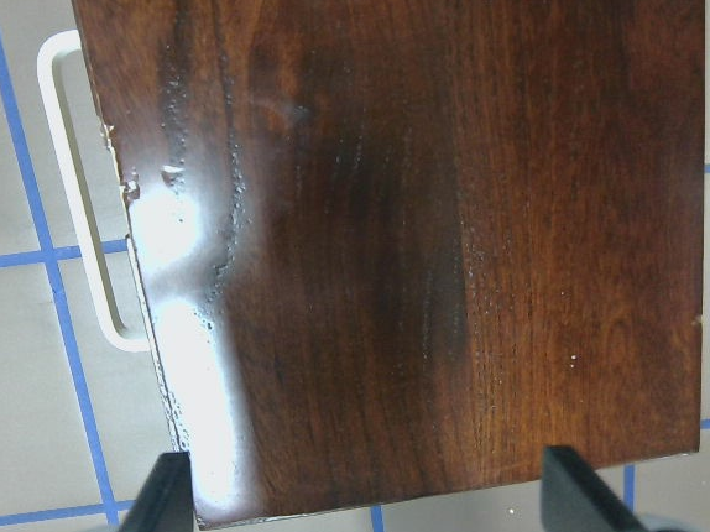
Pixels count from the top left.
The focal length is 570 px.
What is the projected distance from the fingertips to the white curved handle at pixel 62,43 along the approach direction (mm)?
135mm
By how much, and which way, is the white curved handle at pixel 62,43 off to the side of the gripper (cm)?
13.8cm to the left
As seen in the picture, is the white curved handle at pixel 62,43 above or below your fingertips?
above
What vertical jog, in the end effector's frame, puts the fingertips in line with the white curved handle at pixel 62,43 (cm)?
14.6cm up
